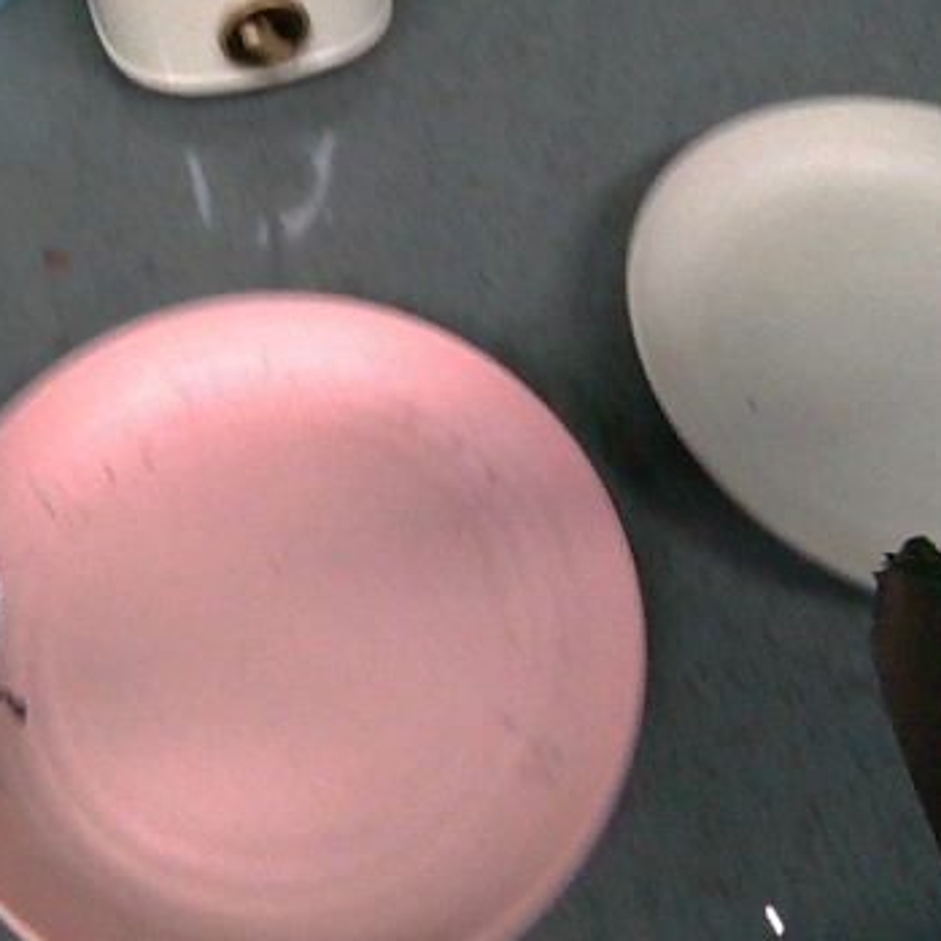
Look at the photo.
Compared to the cream-beige plate at pixel (926, 341), is the pink plate at pixel (292, 634) more to the left or to the right in this photo?
left
In the image, to move the cream-beige plate at pixel (926, 341) to the pink plate at pixel (292, 634), is the direction down or up?
down
